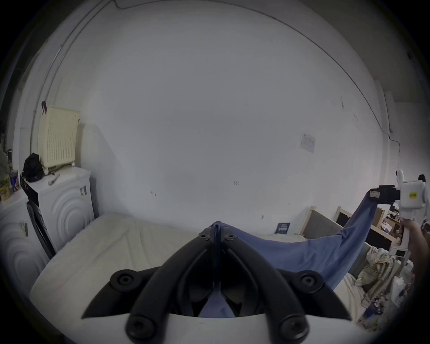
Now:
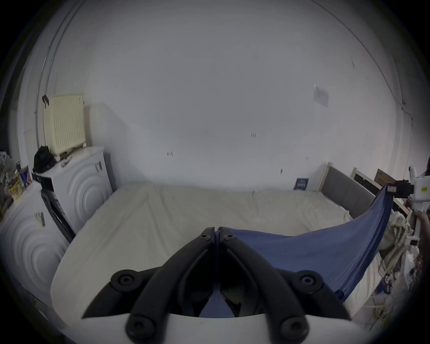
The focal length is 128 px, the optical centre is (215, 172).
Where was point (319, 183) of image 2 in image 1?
[301, 226]
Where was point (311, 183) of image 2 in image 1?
[292, 226]
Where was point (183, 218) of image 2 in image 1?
[160, 260]
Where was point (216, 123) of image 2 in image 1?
[200, 169]
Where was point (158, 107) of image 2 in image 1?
[146, 145]
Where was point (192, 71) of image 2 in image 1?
[183, 113]
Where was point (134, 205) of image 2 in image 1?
[114, 238]
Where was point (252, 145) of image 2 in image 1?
[234, 192]
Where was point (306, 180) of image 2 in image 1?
[288, 224]
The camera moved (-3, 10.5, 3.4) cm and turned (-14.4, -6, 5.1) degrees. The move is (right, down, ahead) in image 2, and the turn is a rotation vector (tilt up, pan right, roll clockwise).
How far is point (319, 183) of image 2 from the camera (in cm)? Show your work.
Match in image 1: (301, 226)
Lens distortion: too large to triangulate
Depth ≈ 113.8 cm
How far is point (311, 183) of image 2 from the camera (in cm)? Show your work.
Match in image 1: (292, 226)
Lens distortion: too large to triangulate
Depth ≈ 115.1 cm
